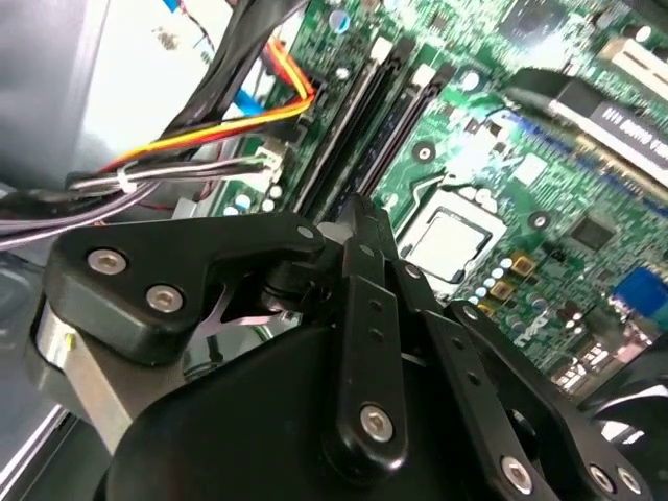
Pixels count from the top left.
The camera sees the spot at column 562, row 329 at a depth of 25.6 centimetres.
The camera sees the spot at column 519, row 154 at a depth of 20.7 centimetres.
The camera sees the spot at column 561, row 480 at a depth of 8.2 centimetres.
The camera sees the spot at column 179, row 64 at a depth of 15.4 centimetres.
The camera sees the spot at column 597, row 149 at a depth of 13.4 centimetres.
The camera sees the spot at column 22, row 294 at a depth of 23.0 centimetres.
